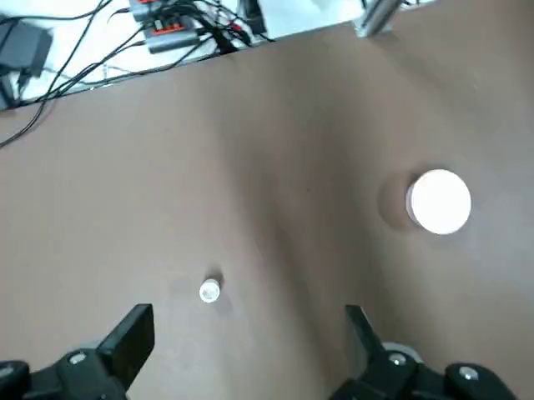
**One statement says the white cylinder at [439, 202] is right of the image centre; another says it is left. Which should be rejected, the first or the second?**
The second.

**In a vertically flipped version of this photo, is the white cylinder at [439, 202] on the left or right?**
Right.

